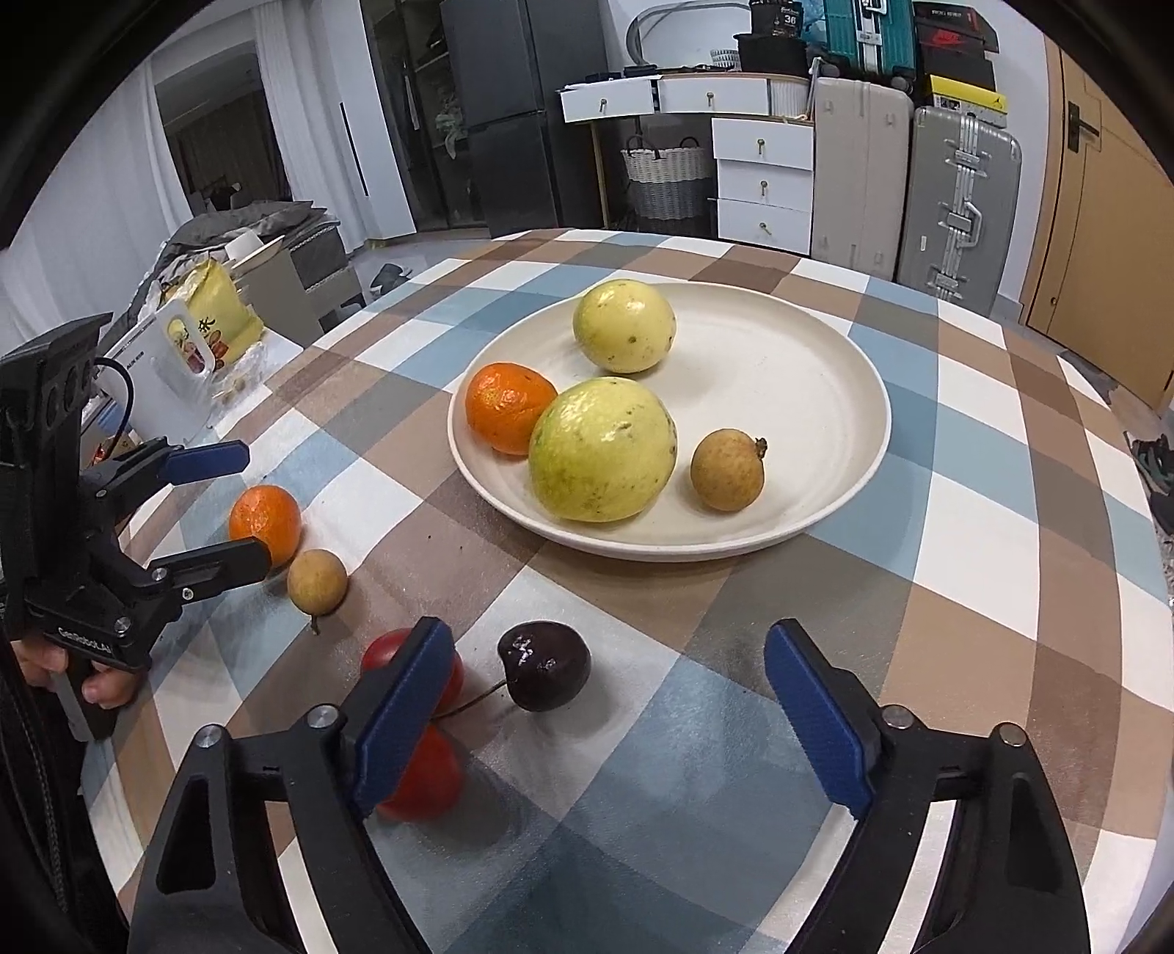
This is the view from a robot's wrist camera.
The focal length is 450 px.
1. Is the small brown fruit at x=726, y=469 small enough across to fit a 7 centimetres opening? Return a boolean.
true
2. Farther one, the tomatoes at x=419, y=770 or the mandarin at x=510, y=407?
mandarin
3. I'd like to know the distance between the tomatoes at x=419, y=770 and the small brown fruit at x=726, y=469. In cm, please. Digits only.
15.7
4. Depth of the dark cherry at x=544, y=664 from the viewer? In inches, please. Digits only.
5.6
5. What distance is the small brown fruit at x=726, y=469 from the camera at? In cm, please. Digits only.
17.6
